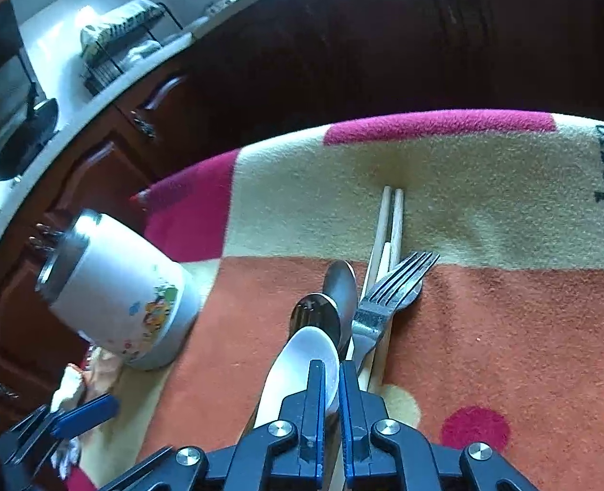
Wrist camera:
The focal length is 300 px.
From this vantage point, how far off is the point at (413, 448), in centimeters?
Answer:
Estimated at 6.0 cm.
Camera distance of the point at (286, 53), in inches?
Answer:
It's roughly 31.0 in from the lens.
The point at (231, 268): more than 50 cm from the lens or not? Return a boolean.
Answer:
false
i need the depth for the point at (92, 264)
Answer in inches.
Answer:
Roughly 6.6 in from the viewpoint.
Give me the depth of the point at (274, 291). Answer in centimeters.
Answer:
About 20.8 cm.
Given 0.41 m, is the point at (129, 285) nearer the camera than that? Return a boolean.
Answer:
true
